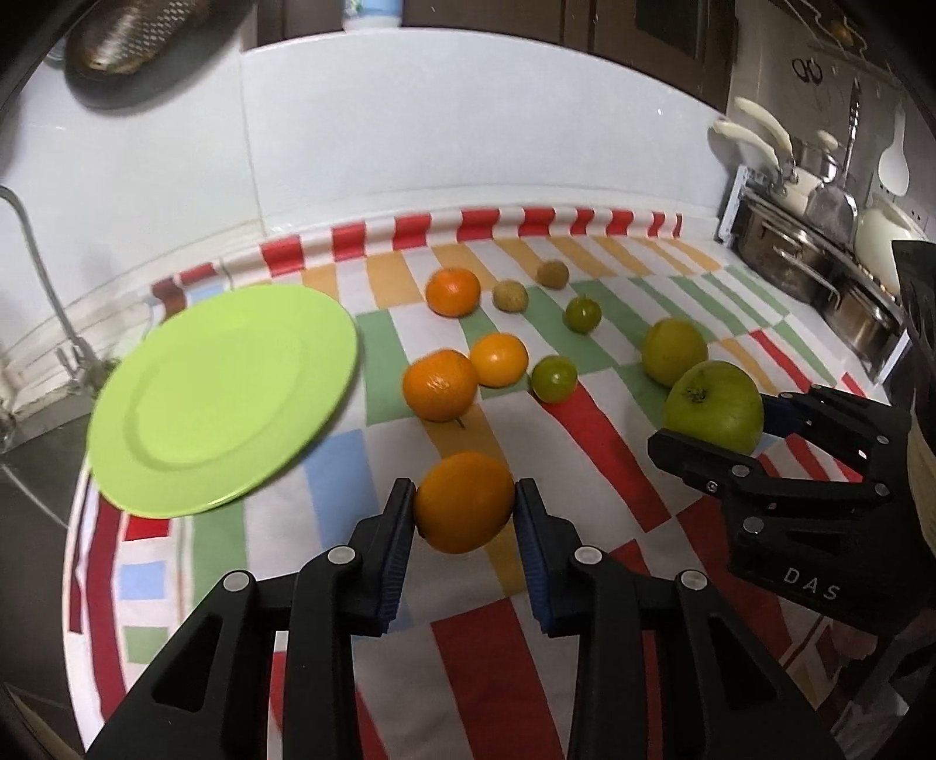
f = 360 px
(1) Would pulling the lime-green plate at (x=235, y=383) to the right bring it closer to the centre of the photo?
A) no B) yes
Solution: B)
(2) Swiping on a touchscreen showing this image from the round orange fruit at (x=463, y=505) straight over to the yellow-green fruit at (x=674, y=346), would the swipe go right or left?
A) right B) left
Solution: A)
(3) After rotating the image 180 degrees, does the yellow-green fruit at (x=674, y=346) appear to the left of the round orange fruit at (x=463, y=505)?
A) no B) yes
Solution: B)
(4) If the lime-green plate at (x=235, y=383) were pushed to the left in the image, would it end up nearer the photo's centre?
A) no B) yes
Solution: A)
